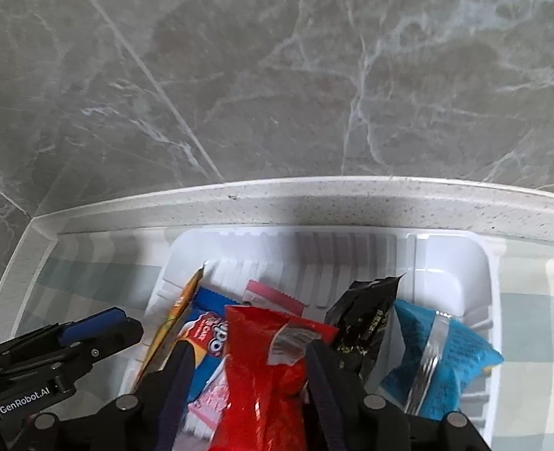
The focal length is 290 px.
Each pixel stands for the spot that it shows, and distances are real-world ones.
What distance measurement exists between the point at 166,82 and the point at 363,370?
225 mm

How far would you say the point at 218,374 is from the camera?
0.600 ft

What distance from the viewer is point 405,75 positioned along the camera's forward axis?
0.133m

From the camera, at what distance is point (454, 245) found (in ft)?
0.604

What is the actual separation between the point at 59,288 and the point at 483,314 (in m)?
0.516

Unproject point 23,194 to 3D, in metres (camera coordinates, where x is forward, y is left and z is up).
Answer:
(0.351, 0.420, 0.074)

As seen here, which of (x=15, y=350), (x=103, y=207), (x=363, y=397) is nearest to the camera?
(x=363, y=397)

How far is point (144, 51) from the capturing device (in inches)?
5.82

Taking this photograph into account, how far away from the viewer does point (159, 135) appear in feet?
0.701

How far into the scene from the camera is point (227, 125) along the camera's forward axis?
195 mm

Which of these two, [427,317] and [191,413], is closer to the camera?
[427,317]

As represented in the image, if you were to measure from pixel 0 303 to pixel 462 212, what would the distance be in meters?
0.672

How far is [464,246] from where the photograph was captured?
0.590 feet

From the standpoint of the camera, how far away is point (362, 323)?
0.549ft

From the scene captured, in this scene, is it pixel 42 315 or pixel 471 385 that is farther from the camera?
pixel 42 315

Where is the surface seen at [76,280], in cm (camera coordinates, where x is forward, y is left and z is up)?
(34.4, 29.0, -7.1)

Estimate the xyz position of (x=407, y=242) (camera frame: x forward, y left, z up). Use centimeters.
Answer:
(20.0, -9.6, -0.9)

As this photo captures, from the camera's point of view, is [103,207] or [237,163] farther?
[103,207]

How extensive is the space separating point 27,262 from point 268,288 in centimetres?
50.2

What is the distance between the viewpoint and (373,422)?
0.062m

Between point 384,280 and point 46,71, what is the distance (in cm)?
30.3

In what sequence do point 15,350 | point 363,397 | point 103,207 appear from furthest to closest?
point 103,207 → point 15,350 → point 363,397

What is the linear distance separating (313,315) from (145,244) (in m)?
0.215
